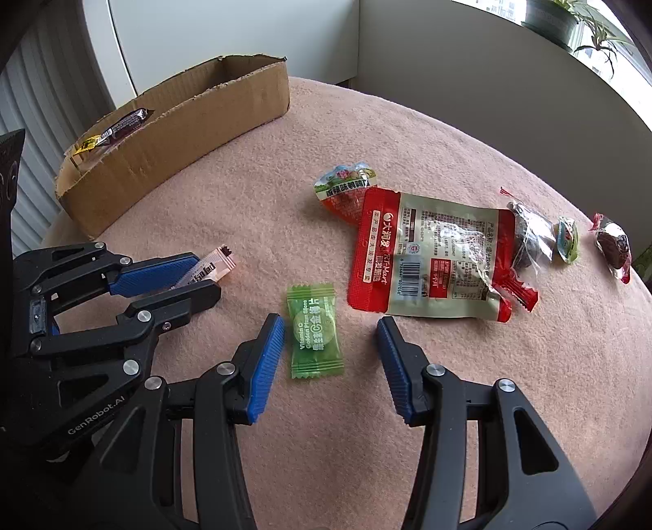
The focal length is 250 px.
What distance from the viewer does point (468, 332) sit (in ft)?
0.40

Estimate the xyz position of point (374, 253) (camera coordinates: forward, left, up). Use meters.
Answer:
(0.144, -0.027, 0.002)

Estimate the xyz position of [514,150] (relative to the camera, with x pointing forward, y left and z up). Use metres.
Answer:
(0.491, -0.503, 0.287)

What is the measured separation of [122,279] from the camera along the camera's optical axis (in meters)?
0.10

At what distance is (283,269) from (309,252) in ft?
0.06

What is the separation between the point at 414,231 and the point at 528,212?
0.09 metres

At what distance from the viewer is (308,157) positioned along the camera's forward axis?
0.20 metres

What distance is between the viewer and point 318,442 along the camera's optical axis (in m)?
0.09

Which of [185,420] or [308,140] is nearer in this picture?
[185,420]

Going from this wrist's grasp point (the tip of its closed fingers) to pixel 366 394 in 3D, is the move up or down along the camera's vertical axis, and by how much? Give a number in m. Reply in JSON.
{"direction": "down", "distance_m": 0.029}

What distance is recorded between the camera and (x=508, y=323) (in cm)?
12.0

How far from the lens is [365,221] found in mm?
150

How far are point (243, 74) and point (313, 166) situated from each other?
210 millimetres

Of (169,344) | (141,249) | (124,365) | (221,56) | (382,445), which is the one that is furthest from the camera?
(221,56)

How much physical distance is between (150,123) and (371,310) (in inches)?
8.25

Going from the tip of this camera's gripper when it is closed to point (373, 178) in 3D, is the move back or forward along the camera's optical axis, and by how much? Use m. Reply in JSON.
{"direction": "forward", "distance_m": 0.029}

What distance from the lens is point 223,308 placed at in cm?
12.9

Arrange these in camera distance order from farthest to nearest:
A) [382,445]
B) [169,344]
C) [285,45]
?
1. [285,45]
2. [169,344]
3. [382,445]

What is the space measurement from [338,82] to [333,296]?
2.324ft

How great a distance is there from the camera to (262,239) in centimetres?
15.4

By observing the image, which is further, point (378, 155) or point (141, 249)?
point (378, 155)

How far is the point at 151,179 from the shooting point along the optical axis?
176mm

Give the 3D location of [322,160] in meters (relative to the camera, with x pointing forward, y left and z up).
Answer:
(0.196, 0.004, 0.079)

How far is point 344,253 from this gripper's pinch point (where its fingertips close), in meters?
0.04

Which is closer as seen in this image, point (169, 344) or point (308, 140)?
point (169, 344)

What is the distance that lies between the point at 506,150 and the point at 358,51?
518mm

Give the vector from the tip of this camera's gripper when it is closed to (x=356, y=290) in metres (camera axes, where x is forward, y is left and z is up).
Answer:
(0.007, -0.015, 0.018)
